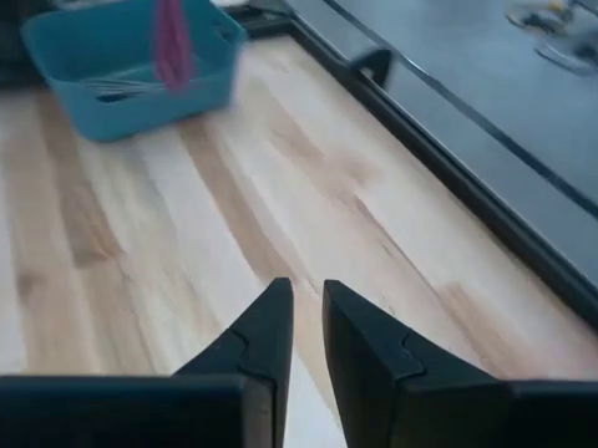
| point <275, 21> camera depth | 59 cm |
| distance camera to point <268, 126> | 45 cm |
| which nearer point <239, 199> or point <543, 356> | point <543, 356> |
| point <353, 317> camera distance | 8 cm |
